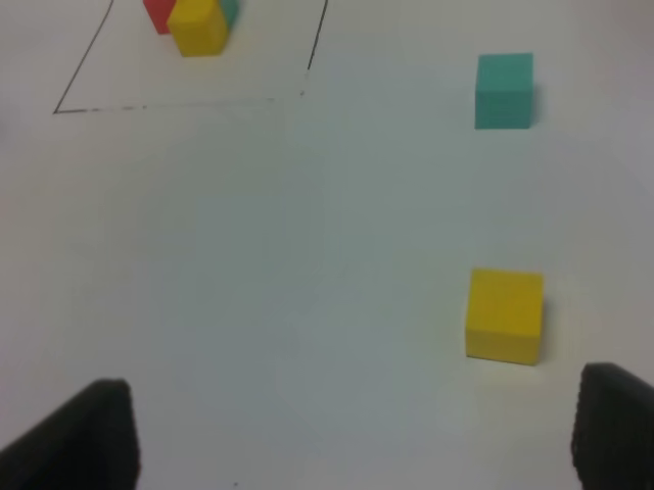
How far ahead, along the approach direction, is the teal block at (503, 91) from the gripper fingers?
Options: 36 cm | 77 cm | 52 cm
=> 36 cm
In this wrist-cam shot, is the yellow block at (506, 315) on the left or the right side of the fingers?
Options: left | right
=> right
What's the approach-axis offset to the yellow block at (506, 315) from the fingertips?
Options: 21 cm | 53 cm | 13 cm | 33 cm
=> 21 cm
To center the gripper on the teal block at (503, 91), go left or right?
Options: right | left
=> right
